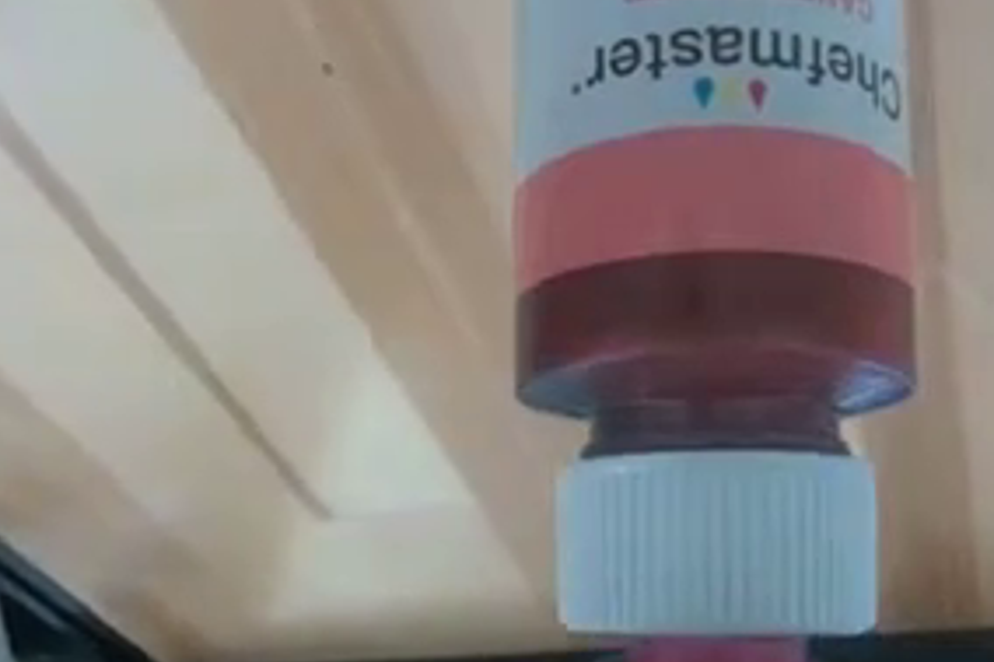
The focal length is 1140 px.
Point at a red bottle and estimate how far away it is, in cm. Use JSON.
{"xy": [715, 187], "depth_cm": 8.7}
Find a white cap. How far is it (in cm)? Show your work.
Location: (715, 537)
Edges: (558, 544), (876, 544)
Size in pixels = 876 − 558 = 318 px
Real size ≈ 2.7 cm
Distance from the camera = focal length × real size / size in pixels = 1140 × 2.7 / 318 = 9.7 cm
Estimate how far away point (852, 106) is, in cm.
9.1
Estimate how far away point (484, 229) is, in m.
0.199
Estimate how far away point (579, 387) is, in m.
0.094
